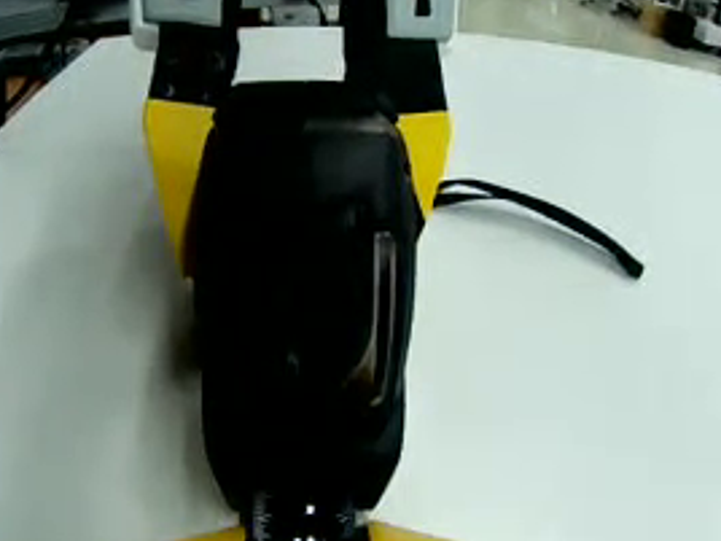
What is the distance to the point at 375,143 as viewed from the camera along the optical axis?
11.2 cm

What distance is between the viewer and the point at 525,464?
150 millimetres

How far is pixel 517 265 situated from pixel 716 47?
4669mm

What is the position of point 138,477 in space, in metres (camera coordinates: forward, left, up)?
(0.136, 0.058, -0.056)

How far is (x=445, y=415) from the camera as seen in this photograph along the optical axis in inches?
6.37

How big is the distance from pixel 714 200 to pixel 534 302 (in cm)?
16.8

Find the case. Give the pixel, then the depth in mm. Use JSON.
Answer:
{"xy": [299, 281], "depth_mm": 106}

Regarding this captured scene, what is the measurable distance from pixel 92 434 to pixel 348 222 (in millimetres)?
101

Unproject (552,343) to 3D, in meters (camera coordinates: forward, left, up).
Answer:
(0.188, -0.067, -0.025)

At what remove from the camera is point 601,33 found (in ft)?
11.284

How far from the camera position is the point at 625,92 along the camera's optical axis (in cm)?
40.6

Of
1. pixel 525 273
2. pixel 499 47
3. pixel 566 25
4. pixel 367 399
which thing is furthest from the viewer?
pixel 566 25

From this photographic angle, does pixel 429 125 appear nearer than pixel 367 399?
No

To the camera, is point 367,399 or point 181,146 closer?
point 367,399

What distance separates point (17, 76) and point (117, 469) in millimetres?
1128

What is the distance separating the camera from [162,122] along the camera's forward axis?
0.139 meters

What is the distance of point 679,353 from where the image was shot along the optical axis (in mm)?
186

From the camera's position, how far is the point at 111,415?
15.1 cm
